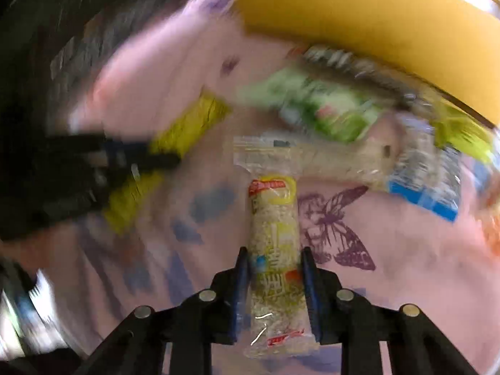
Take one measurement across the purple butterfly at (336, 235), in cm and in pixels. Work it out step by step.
True size ≈ 4.9 cm
Opposite edges: (332, 196), (339, 264)
Size in the image = √((339 - 332)² + (264 - 196)²) = 68 px
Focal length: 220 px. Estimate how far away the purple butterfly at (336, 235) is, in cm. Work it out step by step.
Depth = focal length · true size / size in the image = 220 · 4.9 / 68 = 15.9 cm
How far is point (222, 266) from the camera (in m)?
0.16
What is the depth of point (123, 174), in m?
0.12
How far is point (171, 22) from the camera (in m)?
0.32
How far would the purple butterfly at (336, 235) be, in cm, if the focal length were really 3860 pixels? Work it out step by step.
Depth = focal length · true size / size in the image = 3860 · 4.9 / 68 = 278.1 cm
